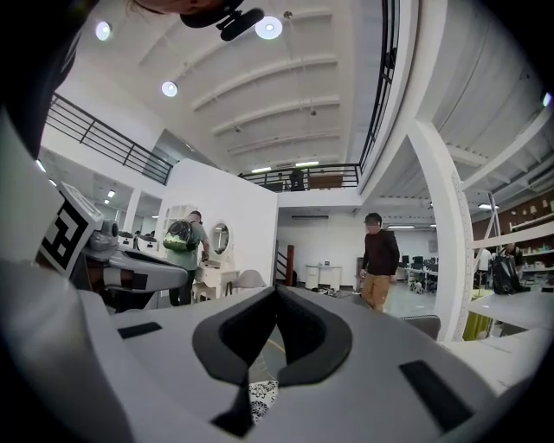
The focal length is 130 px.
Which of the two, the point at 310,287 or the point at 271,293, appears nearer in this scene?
the point at 271,293

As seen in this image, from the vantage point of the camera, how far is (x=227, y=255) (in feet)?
6.882

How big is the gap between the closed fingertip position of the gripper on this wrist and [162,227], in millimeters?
3446

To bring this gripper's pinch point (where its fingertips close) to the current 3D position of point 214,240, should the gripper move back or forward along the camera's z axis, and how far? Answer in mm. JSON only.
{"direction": "forward", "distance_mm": 2096}

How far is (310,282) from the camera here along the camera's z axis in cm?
367.7

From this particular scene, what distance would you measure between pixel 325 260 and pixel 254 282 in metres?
2.709

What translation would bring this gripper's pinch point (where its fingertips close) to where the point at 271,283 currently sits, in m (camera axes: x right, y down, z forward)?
(-0.081, 0.898, 1.820)

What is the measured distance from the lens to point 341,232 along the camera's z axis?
12.829 ft

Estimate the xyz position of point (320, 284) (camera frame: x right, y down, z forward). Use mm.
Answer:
(1339, 1900, 3688)

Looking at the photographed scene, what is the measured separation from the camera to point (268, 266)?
1946 mm

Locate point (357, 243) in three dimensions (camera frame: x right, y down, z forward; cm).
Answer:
(254.8, 66.7, 371.5)

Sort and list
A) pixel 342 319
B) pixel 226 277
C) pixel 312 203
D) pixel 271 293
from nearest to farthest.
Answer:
1. pixel 342 319
2. pixel 271 293
3. pixel 226 277
4. pixel 312 203

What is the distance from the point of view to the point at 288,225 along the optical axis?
4.267 m

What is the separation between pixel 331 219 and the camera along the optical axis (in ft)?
13.301

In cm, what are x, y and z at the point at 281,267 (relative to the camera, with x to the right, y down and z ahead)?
(13.9, 134.3, 374.2)

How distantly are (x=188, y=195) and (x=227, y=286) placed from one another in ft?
6.776

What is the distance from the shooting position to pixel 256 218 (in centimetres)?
215.3

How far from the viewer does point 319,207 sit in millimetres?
3362

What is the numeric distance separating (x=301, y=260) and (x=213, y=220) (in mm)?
2852

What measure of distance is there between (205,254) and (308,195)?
2.825 m

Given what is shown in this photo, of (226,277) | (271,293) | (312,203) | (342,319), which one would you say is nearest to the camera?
(342,319)

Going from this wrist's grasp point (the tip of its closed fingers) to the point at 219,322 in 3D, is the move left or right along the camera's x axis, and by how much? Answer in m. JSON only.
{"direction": "left", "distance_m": 0.022}

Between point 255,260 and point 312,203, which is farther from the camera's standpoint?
point 312,203

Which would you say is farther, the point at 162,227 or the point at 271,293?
the point at 162,227

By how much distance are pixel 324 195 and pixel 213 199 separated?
8.830ft

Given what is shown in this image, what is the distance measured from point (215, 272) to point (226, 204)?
3.961ft

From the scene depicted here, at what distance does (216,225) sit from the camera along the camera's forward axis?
2.249 m
